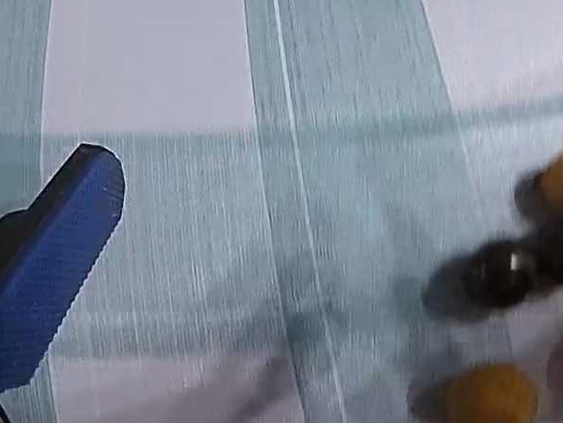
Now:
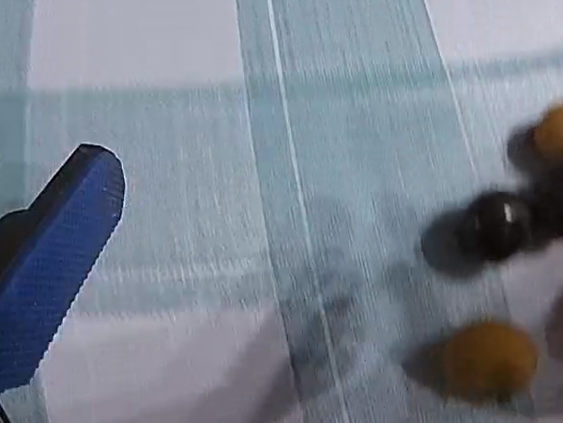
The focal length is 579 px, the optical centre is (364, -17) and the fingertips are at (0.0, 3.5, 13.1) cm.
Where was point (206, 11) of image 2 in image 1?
[218, 56]
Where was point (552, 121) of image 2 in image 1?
[559, 168]
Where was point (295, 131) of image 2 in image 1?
[305, 175]
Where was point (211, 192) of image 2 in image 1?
[223, 235]
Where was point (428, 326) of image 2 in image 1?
[433, 369]
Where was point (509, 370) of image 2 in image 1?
[511, 412]
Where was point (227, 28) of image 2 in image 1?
[239, 74]
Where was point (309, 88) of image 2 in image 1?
[319, 134]
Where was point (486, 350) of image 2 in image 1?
[489, 393]
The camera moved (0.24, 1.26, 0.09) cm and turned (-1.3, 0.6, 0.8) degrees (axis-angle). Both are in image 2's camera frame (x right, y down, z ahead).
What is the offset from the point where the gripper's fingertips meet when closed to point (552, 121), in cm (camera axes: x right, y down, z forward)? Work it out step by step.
Match in image 1: (559, 168)
Lens distortion: too large to triangulate
Depth ≈ 18.8 cm
Right of the camera ≈ 6.5 cm
Down from the camera ≈ 4.7 cm
Offset = (right, down, depth) - fingertips = (6.5, 4.7, 18.8) - (0.0, 3.5, 13.1) = (6.5, 1.2, 5.7) cm
Between the fingers? no
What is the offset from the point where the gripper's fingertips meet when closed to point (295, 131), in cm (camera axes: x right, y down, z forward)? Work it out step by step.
Match in image 1: (305, 175)
Lens distortion: too large to triangulate
Depth ≈ 18.4 cm
Right of the camera = (x - centre x) × depth / focal length = (295 - 364) × 18.4 / 579 = -2.2 cm
Down from the camera = (y - centre y) × depth / focal length = (131 - (-17)) × 18.4 / 579 = 4.7 cm
Offset = (right, down, depth) - fingertips = (-2.2, 4.7, 18.4) - (0.0, 3.5, 13.1) = (-2.2, 1.2, 5.3) cm
Between the fingers? no
